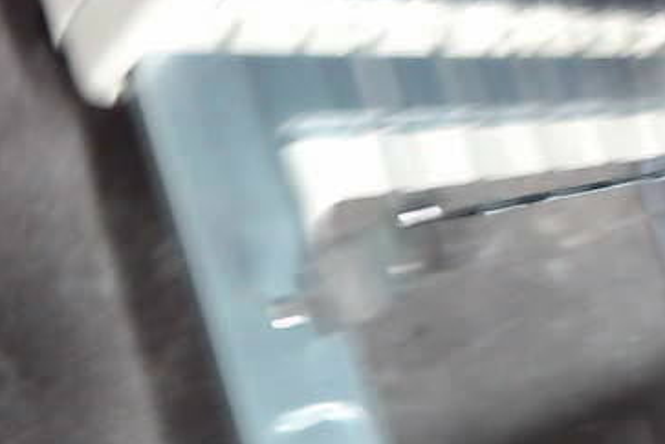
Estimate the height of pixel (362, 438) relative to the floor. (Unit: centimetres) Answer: 4 cm
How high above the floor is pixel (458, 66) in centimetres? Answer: 4 cm
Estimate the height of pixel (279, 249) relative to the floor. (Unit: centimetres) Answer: 4 cm
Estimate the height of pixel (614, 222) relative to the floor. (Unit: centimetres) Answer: 0 cm
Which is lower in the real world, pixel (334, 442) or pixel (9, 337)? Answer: pixel (9, 337)
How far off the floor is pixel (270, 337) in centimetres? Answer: 4 cm
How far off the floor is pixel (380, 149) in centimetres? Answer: 3 cm
